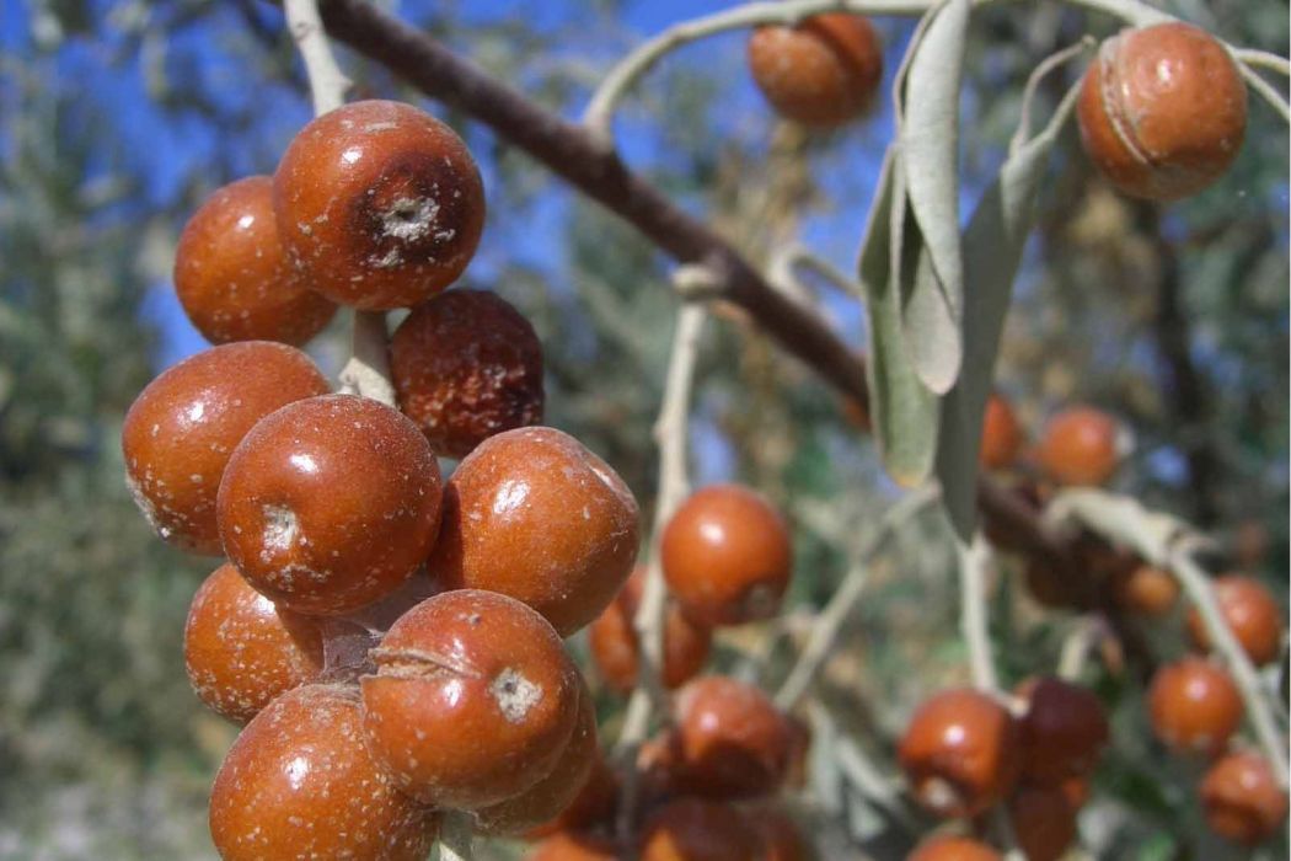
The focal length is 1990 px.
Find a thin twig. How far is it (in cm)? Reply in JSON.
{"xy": [848, 598], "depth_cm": 17.6}
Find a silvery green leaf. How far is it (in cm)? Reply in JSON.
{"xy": [987, 315], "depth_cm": 13.6}
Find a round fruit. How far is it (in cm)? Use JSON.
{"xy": [331, 503], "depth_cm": 10.7}
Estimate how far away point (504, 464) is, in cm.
11.2
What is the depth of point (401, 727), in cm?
10.4
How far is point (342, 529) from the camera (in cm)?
10.7
